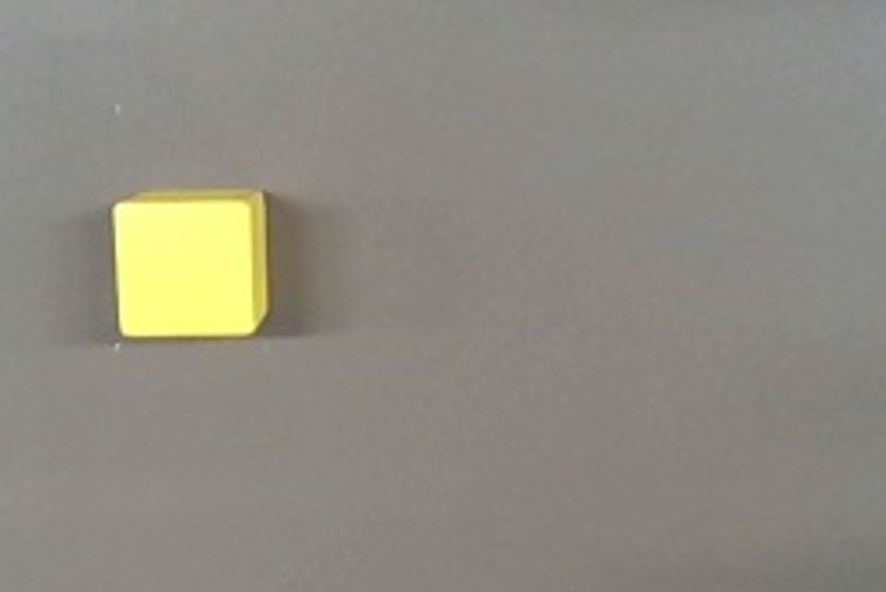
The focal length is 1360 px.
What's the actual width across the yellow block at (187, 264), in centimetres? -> The span of the yellow block at (187, 264) from edge to edge is 5.7 centimetres.
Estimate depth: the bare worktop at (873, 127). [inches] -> The bare worktop at (873, 127) sits 19.9 inches from the camera.
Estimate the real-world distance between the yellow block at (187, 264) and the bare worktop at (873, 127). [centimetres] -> The actual distance between the yellow block at (187, 264) and the bare worktop at (873, 127) is close to 26.2 centimetres.
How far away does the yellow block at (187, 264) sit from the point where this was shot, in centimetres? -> The depth of the yellow block at (187, 264) is 49.0 centimetres.
